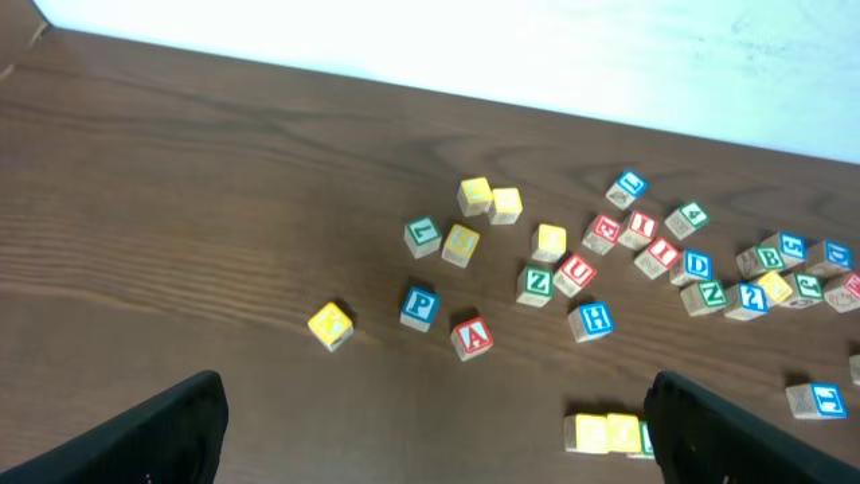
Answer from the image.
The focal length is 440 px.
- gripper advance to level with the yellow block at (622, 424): 8.3in.
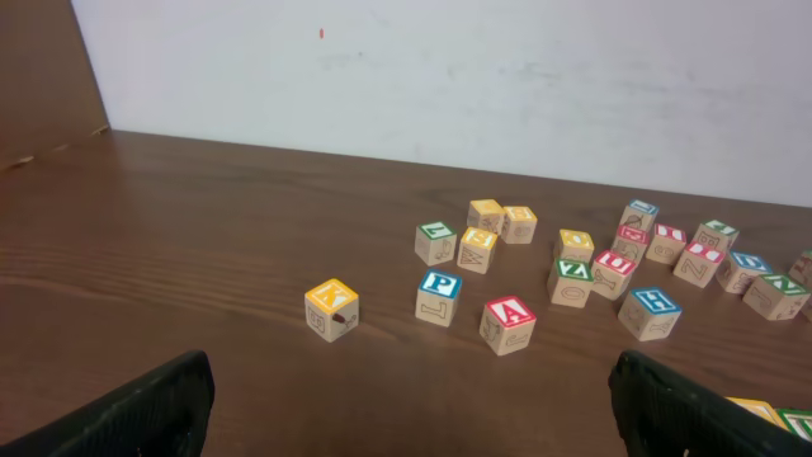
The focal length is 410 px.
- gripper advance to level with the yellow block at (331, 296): 7.4in.
